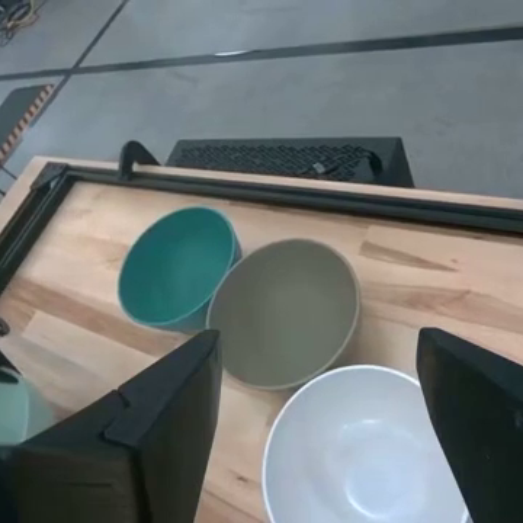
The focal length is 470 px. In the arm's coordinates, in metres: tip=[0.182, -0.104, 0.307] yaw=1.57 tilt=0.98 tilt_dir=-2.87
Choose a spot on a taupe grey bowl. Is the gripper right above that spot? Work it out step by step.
Taupe grey bowl: pixel (284, 310)
Going straight down, the gripper lands at: (447, 499)
Offset right in the picture ≈ -0.123 m
Offset up in the picture ≈ 0.176 m
Picture right, in the arm's axes = (cos(yaw), sin(yaw)) = (cos(1.57), sin(1.57)) = (0.001, 1.000)
Picture up, in the arm's axes = (-sin(yaw), cos(yaw)) = (-1.000, 0.001)
Move = offset right × picture right + offset up × picture up = -0.123 × (0.001, 1.000) + 0.176 × (-1.000, 0.001) = (-0.176, -0.123) m
New position = tip + move = (0.182, -0.104) + (-0.176, -0.123) = (0.006, -0.227) m
Distance to move = √((-0.176)² + (-0.123)²) = 0.215 m
Lined up (within 0.02 m)? 0.215 ≥ 0.02, so no
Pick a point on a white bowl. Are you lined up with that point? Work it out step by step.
White bowl: pixel (355, 464)
Going straight down, the gripper lands at: (447, 499)
Offset right in the picture ≈ -0.067 m
Offset up in the picture ≈ 0.029 m
Picture right, in the arm's axes = (cos(yaw), sin(yaw)) = (cos(1.57), sin(1.57)) = (0.001, 1.000)
Picture up, in the arm's axes = (-sin(yaw), cos(yaw)) = (-1.000, 0.001)
Move = offset right × picture right + offset up × picture up = -0.067 × (0.001, 1.000) + 0.029 × (-1.000, 0.001) = (-0.029, -0.067) m
New position = tip + move = (0.182, -0.104) + (-0.029, -0.067) = (0.153, -0.171) m
Distance to move = √((-0.029)² + (-0.067)²) = 0.073 m
Lined up (within 0.02 m)? 0.073 ≥ 0.02, so no
